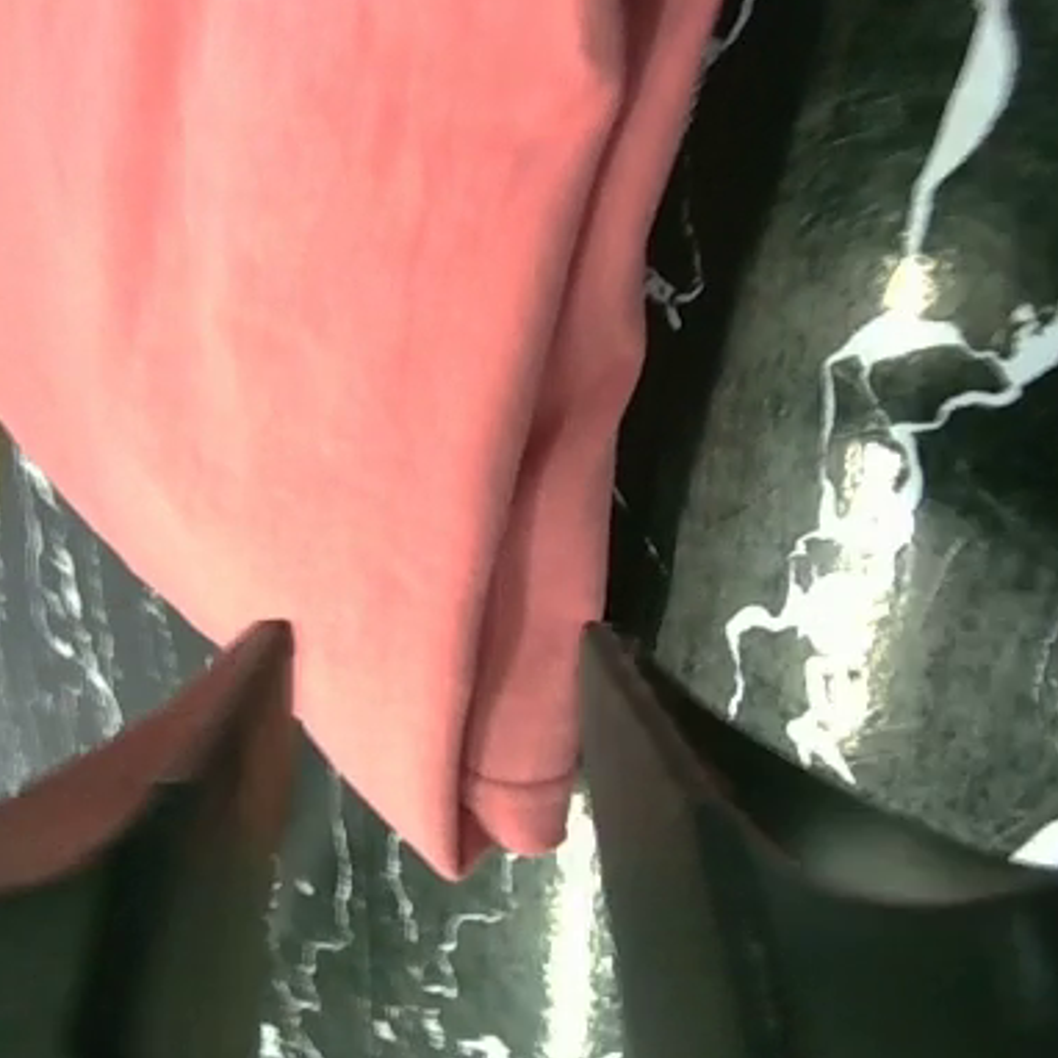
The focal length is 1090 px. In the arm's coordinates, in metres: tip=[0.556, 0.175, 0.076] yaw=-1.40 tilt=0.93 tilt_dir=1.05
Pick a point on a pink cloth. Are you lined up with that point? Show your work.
Pink cloth: pixel (303, 112)
Spot straight below the gripper: (698, 524)
Error right in the image ≈ -0.054 m
Error up in the image ≈ 0.070 m
Image right, in the arm's axes = (cos(yaw), sin(yaw)) = (cos(-1.40), sin(-1.40)) = (0.170, -0.985)
Image up, in the arm's axes = (-sin(yaw), cos(yaw)) = (0.985, 0.170)
Move = error right · image right + error up · image up = -0.054 · (0.170, -0.985) + 0.070 · (0.985, 0.170) = (0.060, 0.065) m
Target = tip + move = (0.556, 0.175) + (0.060, 0.065) = (0.616, 0.240) m
Distance to move = √(0.060² + 0.065²) = 0.088 m
Lined up (within 0.02 m)? 0.088 ≥ 0.02, so no
